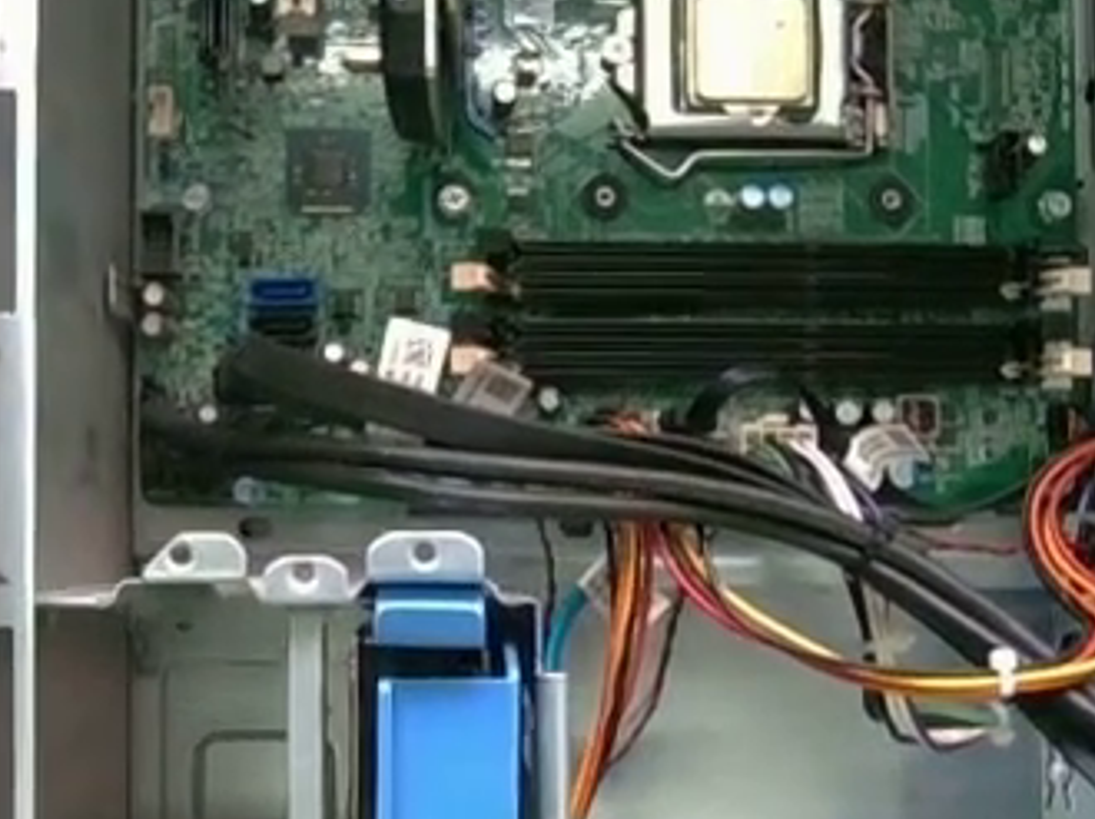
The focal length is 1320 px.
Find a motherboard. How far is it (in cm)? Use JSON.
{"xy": [598, 74], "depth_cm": 33.9}
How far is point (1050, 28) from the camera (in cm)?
34.4
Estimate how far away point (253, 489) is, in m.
0.332
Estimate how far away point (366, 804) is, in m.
0.198
